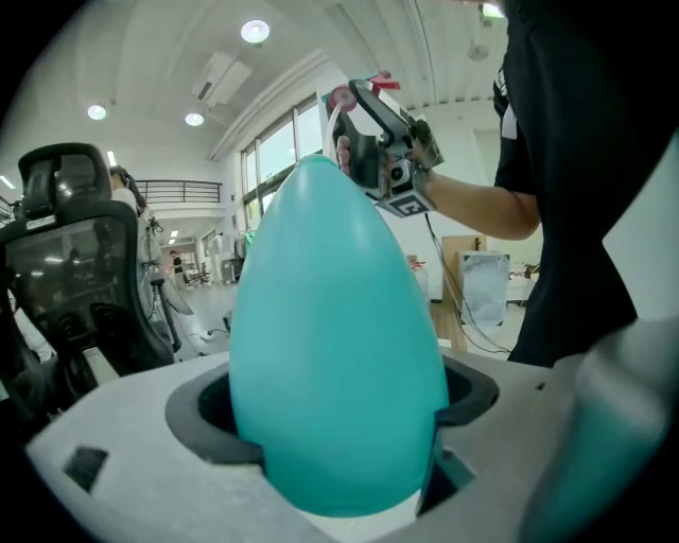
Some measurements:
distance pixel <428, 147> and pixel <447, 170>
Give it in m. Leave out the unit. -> 2.52
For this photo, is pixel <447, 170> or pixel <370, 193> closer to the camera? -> pixel <370, 193>
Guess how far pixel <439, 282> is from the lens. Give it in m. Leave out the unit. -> 2.10
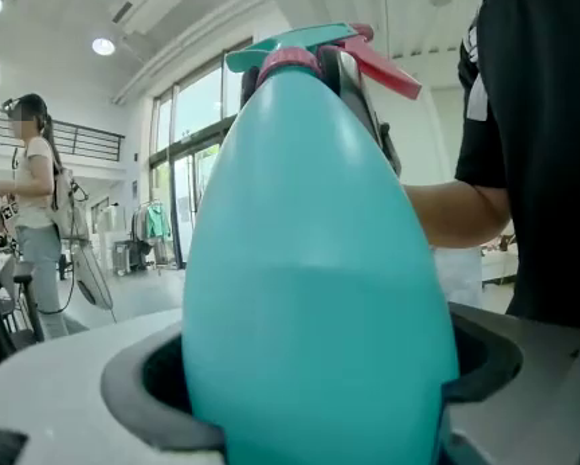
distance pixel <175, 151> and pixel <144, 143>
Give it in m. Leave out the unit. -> 1.04
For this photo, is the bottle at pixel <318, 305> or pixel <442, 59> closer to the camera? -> bottle at pixel <318, 305>
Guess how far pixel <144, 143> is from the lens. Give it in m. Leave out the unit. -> 4.16
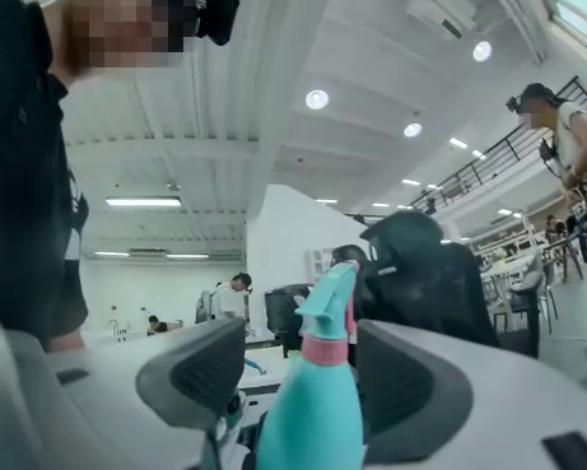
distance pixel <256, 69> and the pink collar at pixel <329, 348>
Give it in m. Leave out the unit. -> 1.90
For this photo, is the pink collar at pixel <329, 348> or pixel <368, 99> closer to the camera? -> pink collar at pixel <329, 348>
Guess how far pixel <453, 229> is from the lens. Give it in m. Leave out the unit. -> 4.36
